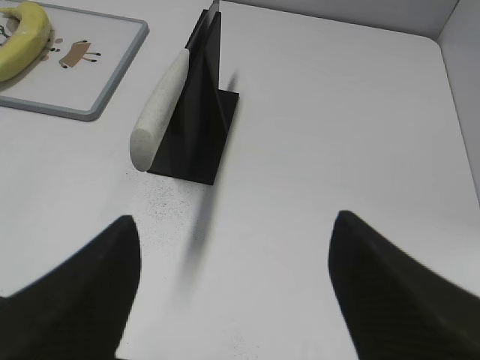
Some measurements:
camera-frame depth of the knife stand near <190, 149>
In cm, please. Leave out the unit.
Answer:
39.4
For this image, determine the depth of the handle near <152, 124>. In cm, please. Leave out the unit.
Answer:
26.3
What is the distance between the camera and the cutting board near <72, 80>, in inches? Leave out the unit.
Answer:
19.3
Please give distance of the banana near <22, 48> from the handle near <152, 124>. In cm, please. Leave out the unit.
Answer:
33.4
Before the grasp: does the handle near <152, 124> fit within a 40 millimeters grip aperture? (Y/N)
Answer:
Y
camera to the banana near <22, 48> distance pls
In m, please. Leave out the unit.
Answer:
0.481
